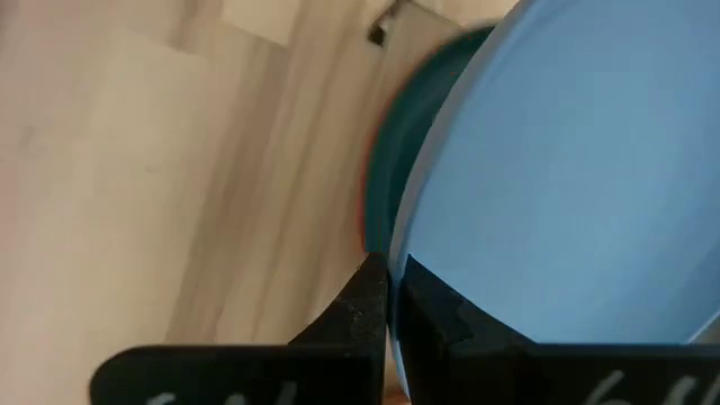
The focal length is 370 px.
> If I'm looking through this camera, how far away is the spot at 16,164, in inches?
From the lens, the spot at 16,164 is about 7.2 in away.
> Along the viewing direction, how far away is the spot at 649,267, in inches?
Relative to the camera, the spot at 649,267 sits at a depth of 6.1 in.
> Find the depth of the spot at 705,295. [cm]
Looking through the camera, the spot at 705,295 is about 16.2 cm away.
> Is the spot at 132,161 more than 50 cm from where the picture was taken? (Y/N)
N.
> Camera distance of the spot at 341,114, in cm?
From where the picture was taken, the spot at 341,114 is about 23.7 cm away.
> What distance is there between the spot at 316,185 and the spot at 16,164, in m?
The spot at 16,164 lies at a distance from the spot at 316,185 of about 0.156 m.
